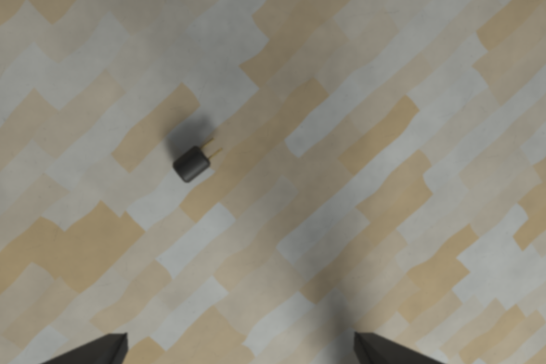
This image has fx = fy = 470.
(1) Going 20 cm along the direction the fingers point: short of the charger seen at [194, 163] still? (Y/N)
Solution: Y.
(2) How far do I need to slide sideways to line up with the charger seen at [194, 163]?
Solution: 1.7 in left.
